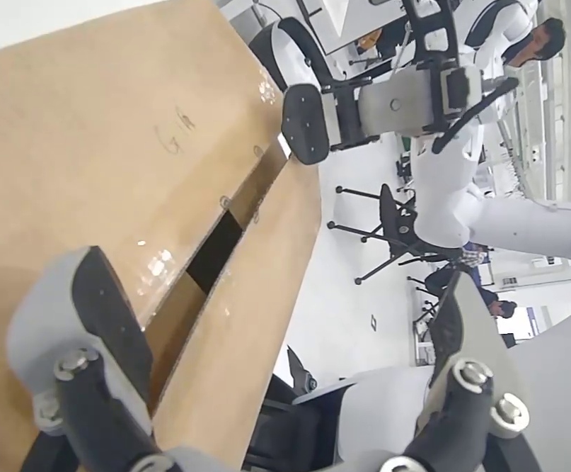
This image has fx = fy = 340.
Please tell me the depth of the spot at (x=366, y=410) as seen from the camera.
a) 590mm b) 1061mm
a
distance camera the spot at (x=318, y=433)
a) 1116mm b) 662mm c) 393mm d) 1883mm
b
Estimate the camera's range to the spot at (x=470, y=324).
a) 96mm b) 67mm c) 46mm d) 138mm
a
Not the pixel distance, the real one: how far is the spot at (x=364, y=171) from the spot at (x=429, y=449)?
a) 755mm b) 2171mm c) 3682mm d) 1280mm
c
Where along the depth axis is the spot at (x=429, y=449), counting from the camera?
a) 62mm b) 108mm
a
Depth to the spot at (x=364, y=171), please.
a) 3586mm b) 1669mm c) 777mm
a
